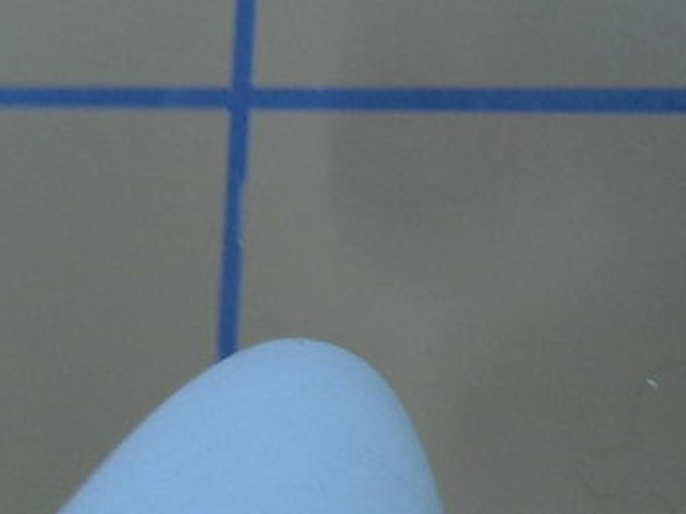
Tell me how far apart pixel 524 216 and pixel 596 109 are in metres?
0.051

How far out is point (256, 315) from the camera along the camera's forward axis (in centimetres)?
39.8

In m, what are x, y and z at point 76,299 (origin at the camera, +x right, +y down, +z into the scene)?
(-0.119, 0.019, 0.415)

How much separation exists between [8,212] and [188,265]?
96 millimetres

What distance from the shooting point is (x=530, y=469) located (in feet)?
1.187

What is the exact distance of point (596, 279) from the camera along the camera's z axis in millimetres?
353

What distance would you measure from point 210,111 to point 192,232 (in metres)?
0.053

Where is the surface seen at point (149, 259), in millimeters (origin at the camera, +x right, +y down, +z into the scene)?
(-84, 1, 404)

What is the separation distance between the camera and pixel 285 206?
394 millimetres

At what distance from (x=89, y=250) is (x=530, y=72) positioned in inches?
8.19

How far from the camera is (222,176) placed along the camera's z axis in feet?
1.290

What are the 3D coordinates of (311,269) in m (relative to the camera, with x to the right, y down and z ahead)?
(-0.013, 0.005, 0.390)

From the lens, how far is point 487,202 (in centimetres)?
36.6

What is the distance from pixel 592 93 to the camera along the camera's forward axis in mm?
354

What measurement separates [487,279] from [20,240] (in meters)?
0.214

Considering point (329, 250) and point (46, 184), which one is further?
point (46, 184)

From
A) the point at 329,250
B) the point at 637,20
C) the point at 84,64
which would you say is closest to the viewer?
the point at 637,20

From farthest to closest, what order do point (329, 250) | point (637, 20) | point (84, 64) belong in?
1. point (84, 64)
2. point (329, 250)
3. point (637, 20)

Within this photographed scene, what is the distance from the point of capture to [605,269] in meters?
0.352

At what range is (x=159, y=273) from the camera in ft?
1.319

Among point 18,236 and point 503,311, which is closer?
point 503,311

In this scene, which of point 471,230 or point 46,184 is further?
point 46,184

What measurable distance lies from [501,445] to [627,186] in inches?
4.46
